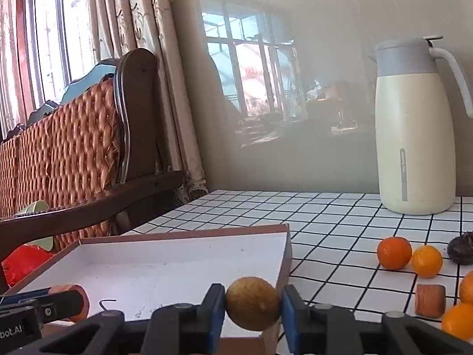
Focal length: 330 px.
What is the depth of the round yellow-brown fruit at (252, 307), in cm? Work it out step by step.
True size ~ 2.2 cm
Edges: (252, 276), (252, 331)
Size in the image = 331 - 276 = 55 px
Distance from the camera = focal length * true size / size in the image = 330 * 2.2 / 55 = 13.2 cm
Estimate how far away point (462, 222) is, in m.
0.426
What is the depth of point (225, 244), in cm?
43.5
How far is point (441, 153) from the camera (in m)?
0.443
